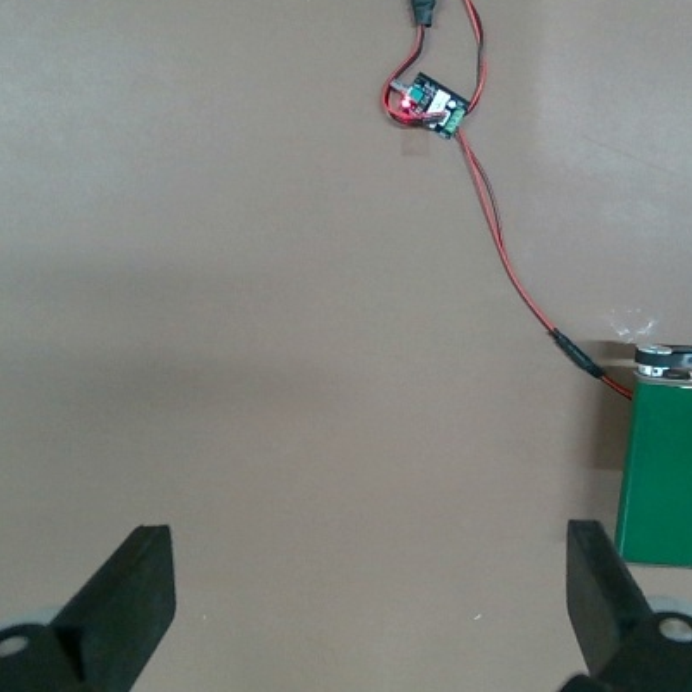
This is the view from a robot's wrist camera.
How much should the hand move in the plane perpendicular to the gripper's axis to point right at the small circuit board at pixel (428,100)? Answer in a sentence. Slide 2.0 cm to the right and 17.8 cm up.
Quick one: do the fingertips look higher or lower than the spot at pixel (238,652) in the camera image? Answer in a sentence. The fingertips are higher in the camera image.
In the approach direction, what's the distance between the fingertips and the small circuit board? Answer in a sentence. It's 39.8 cm.
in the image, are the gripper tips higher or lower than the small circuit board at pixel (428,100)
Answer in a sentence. In the image, the gripper tips appear lower than the small circuit board at pixel (428,100).
